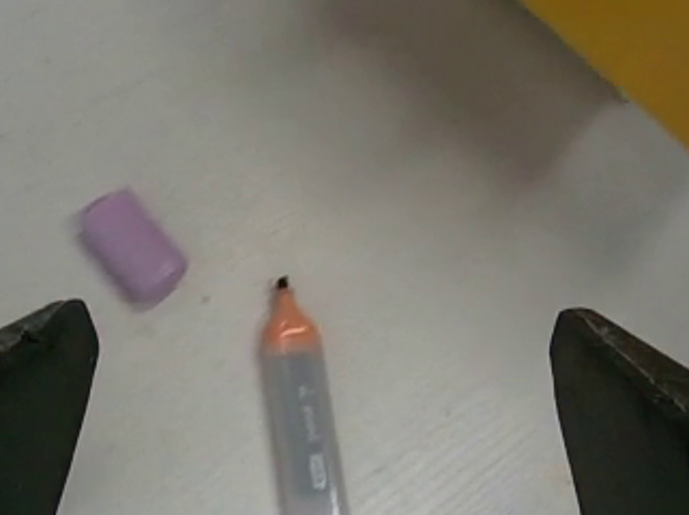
the drawer located at (687, 31) observed depth: 25.8 centimetres
farther from viewpoint point (675, 267) vs point (370, 361): point (675, 267)
point (636, 301) to the drawer located at (687, 31) dist: 16.5 centimetres
camera range to point (353, 52): 38.0 centimetres
Distance (point (668, 432), point (552, 54)): 34.6 centimetres
camera range to point (668, 432): 9.6 centimetres
d_depth(point (552, 54), point (241, 438)): 9.0 centimetres
